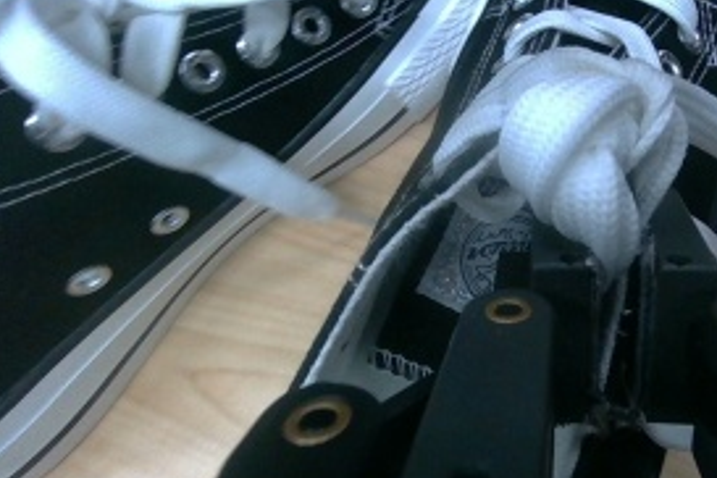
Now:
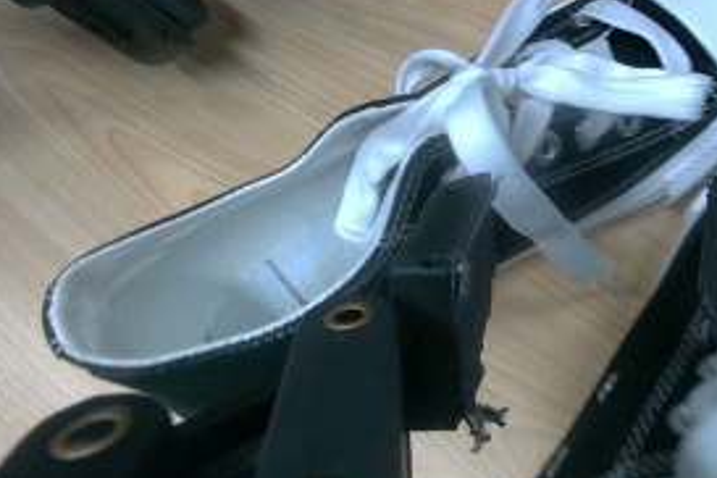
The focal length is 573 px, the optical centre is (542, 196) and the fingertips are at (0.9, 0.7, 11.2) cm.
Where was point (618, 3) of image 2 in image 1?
out of view
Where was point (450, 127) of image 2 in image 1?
out of view
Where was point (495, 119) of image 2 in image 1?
[65, 32]
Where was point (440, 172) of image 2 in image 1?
[20, 116]
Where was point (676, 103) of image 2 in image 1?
out of view
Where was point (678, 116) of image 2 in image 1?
out of view
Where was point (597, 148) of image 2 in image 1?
[279, 63]
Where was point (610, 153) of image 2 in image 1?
[300, 67]
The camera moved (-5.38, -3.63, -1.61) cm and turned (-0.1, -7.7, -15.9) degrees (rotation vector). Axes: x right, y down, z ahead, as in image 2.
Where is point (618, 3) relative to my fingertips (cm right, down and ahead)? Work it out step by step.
Same point in image 1: out of view, so can't triangulate
Depth by eye ≈ 19.4 cm
Right of the camera = (x - centre x) · depth / focal length = (618 - 542) · 19.4 / 573 = 2.6 cm
Down from the camera = (y - centre y) · depth / focal length = (3 - 196) · 19.4 / 573 = -6.5 cm
Offset = (right, down, depth) - fingertips = (2.6, -6.5, 19.4) - (0.9, 0.7, 11.2) = (1.7, -7.2, 8.2) cm
Between the fingers? no
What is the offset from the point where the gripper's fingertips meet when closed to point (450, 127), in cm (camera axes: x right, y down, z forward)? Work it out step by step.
Same point in image 1: out of view, so can't triangulate
Depth by eye ≈ 13.3 cm
Right of the camera = (x - centre x) · depth / focal length = (450 - 542) · 13.3 / 573 = -2.1 cm
Down from the camera = (y - centre y) · depth / focal length = (127 - 196) · 13.3 / 573 = -1.6 cm
Offset = (right, down, depth) - fingertips = (-2.1, -1.6, 13.3) - (0.9, 0.7, 11.2) = (-3.0, -2.3, 2.1) cm
Between the fingers? no
